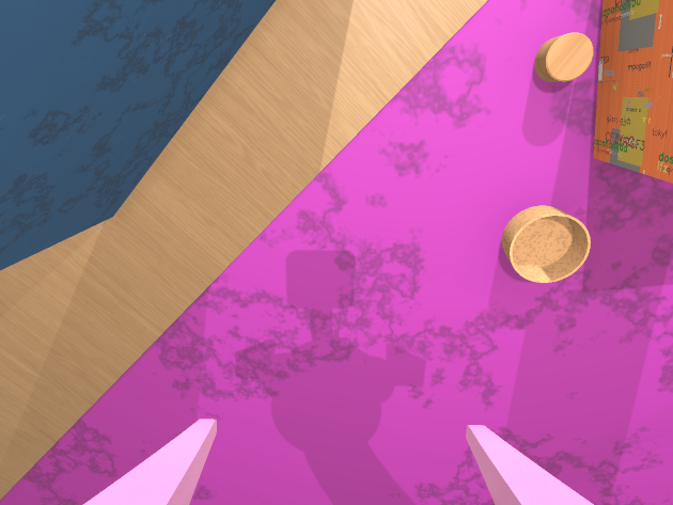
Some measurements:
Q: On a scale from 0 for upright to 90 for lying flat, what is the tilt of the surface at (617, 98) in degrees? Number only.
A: 0
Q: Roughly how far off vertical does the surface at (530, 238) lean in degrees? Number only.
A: 90
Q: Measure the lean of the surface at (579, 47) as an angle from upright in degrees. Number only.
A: 90
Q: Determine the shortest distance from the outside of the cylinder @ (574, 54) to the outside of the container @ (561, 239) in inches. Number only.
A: 3.5
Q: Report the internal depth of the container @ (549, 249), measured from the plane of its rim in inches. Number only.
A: 0.8
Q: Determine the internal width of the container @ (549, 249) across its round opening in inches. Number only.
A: 2.1
